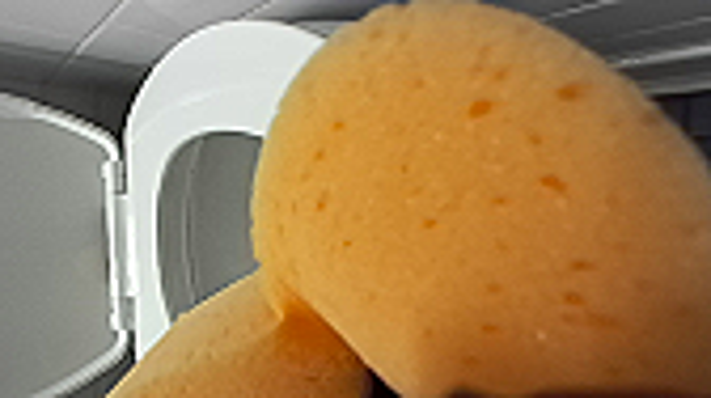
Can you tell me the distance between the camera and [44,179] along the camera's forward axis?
41.8 centimetres

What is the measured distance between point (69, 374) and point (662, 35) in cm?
72.1

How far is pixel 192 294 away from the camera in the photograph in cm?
41.0

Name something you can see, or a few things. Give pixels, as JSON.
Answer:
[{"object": "sponge", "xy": [476, 201]}]

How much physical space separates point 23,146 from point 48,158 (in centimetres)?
2.9

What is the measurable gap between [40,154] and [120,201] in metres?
0.11

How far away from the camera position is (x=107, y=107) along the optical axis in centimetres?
65.8

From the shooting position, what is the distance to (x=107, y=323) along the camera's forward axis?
43.1 cm

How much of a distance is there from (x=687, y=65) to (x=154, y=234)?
1.978 ft

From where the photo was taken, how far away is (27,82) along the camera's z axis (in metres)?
0.60

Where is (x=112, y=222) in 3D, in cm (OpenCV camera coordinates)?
(-26.7, 2.3, 42.1)

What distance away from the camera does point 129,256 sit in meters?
0.42

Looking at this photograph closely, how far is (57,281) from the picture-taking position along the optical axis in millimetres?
415

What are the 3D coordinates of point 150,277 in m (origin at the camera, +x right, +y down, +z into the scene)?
(-0.210, 0.081, 0.397)

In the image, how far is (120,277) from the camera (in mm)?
419
